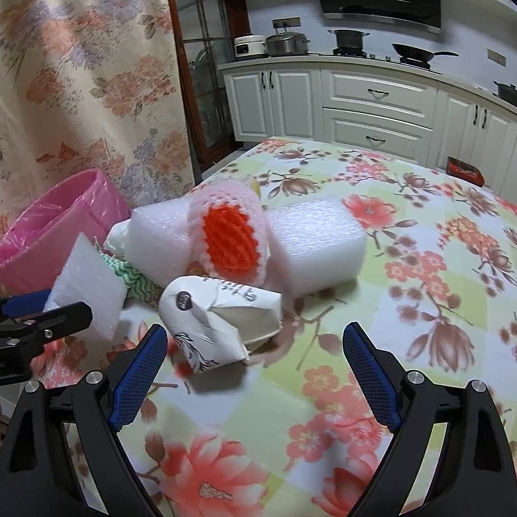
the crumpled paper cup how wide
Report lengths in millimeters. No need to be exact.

79

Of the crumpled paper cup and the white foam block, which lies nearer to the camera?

crumpled paper cup

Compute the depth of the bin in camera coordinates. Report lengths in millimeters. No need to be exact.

218

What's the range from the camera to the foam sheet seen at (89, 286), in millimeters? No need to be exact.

144

